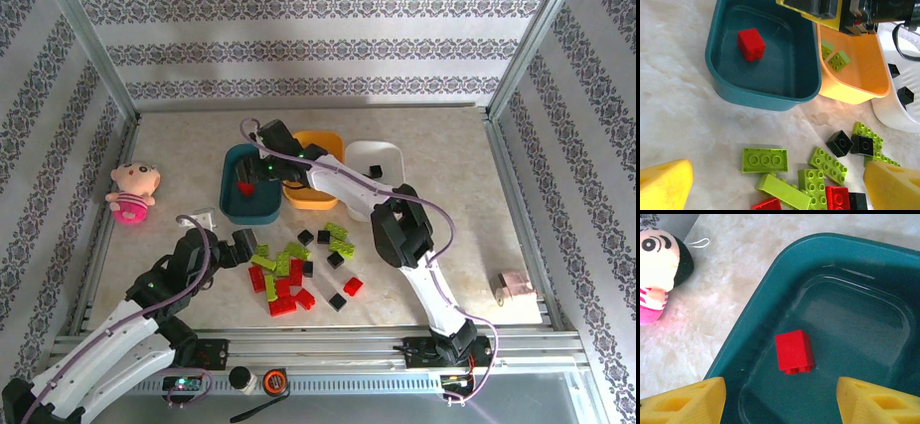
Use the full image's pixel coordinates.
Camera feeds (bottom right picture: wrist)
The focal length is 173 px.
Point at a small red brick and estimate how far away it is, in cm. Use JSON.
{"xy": [794, 350], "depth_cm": 18.2}
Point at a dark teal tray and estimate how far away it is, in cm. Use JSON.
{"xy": [749, 323], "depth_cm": 19.0}
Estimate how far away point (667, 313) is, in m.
0.34
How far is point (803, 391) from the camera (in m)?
0.20
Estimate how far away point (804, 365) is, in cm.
17.4
